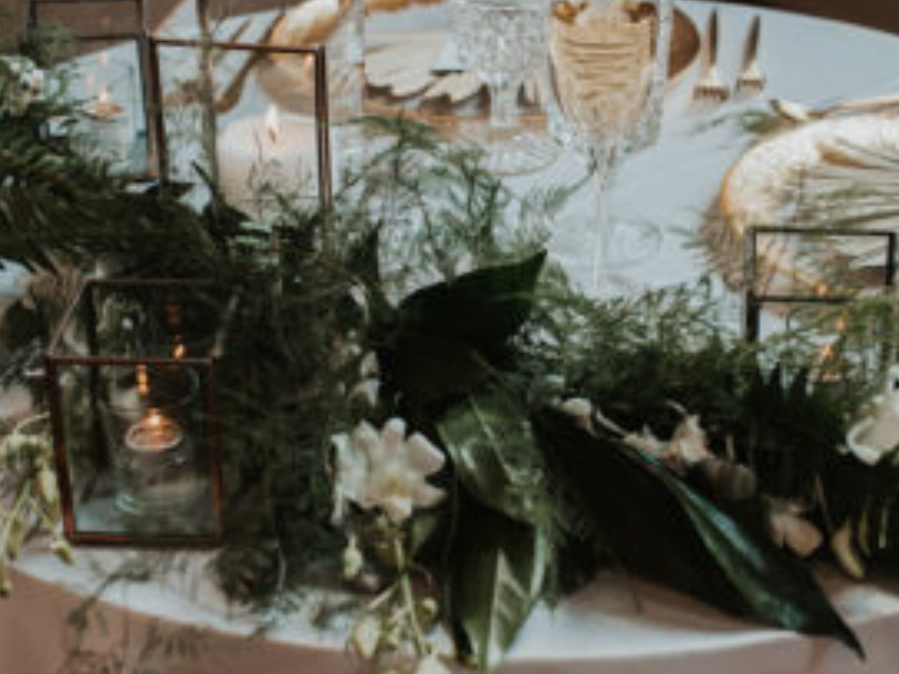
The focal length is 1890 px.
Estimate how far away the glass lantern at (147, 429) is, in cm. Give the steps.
Endpoints: (132, 276), (132, 547)
True span ≈ 15.3 cm
Span in the image = 547 - 276 = 271 px
Depth = focal length × true span / span in the image = 1890 × 15.3 / 271 = 106.7 cm
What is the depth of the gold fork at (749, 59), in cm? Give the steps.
Endpoints: (752, 14), (752, 95)
True span ≈ 7.2 cm
Span in the image = 95 - 14 = 81 px
Depth = focal length × true span / span in the image = 1890 × 7.2 / 81 = 168.0 cm
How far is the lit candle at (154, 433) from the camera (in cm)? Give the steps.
Endpoints: (133, 458), (174, 417)
True span ≈ 3.3 cm
Span in the image = √((174 - 133)² + (458 - 417)²) = 58 px
Depth = focal length × true span / span in the image = 1890 × 3.3 / 58 = 107.5 cm
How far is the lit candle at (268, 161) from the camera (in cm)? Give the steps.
Endpoints: (269, 104), (269, 217)
True span ≈ 8.0 cm
Span in the image = 217 - 104 = 113 px
Depth = focal length × true span / span in the image = 1890 × 8.0 / 113 = 133.8 cm
